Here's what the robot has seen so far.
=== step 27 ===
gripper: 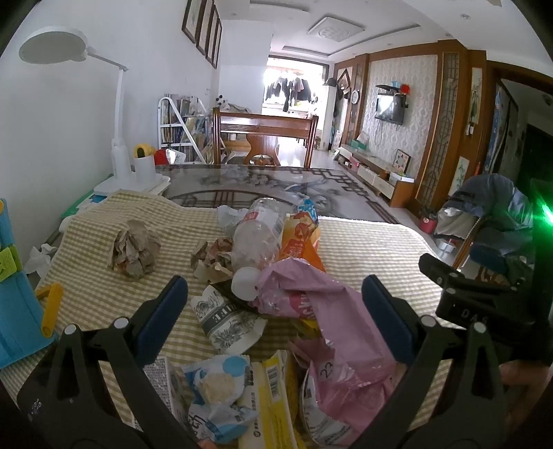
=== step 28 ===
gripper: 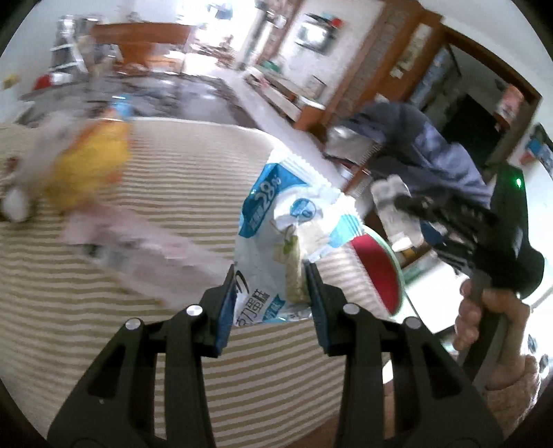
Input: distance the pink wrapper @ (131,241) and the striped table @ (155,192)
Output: 7.1 centimeters
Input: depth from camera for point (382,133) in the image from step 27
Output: 297.2 centimeters
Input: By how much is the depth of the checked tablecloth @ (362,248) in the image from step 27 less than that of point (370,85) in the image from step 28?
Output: 141.9 centimeters
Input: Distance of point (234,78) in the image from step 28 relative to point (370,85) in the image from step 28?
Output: 246.4 centimeters
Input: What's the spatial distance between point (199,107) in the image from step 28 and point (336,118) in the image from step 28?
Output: 229.2 centimeters
